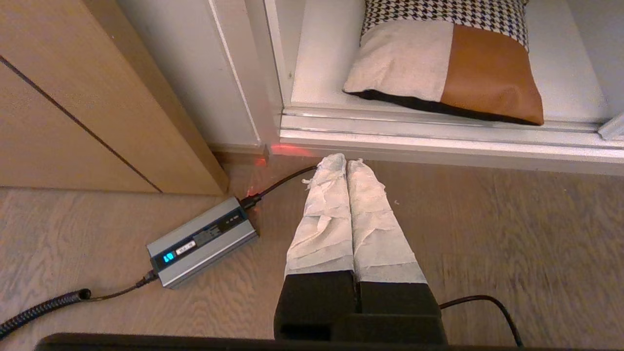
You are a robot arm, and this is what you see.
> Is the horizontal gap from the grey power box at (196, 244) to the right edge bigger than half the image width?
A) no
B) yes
B
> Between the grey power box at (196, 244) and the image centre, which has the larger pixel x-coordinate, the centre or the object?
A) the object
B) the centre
B
